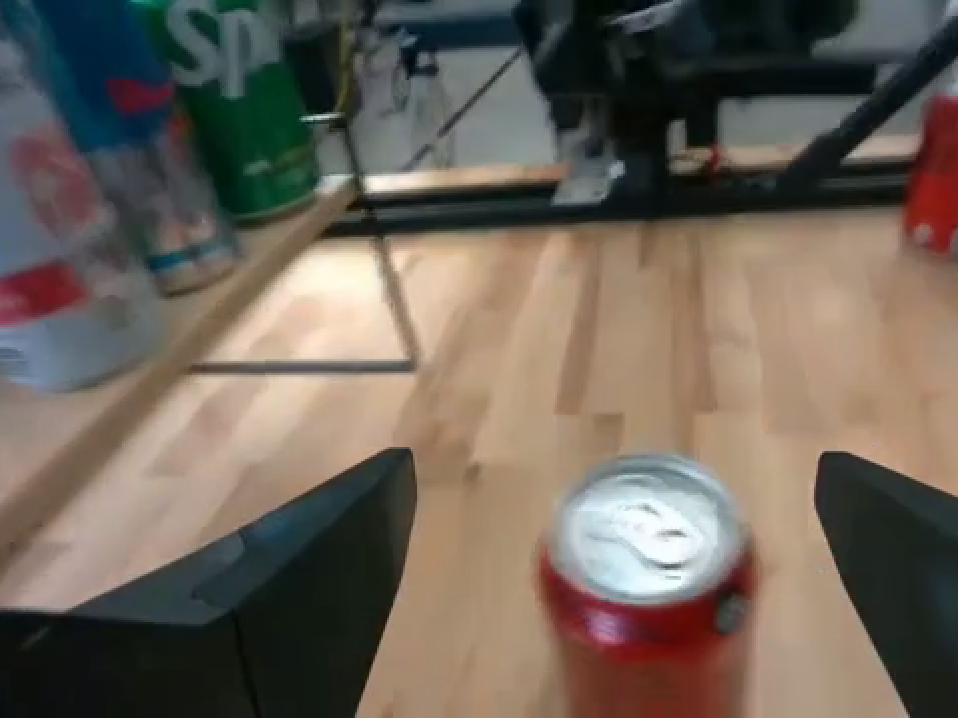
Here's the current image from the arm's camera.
- Sideways and up-down adjustment to point the claw at the silver lid at (647, 531)? No need to be exact. Write numbers in words.
- Right by fourteen millimetres; down by forty-nine millimetres
- How far in front of the tool tip does the silver lid at (647, 531) sit along the gripper's axis, ignoring sideways offset? No need to be exact. Write numbers in words.
- Fifty-six millimetres
- need to line the fingers up with the white canned beverage at (22, 252), which way, left or right?
- Left
- How far must I push the gripper forward so the fingertips line up with the white canned beverage at (22, 252)? No need to be exact. Write numbers in words.
- One hundred five millimetres
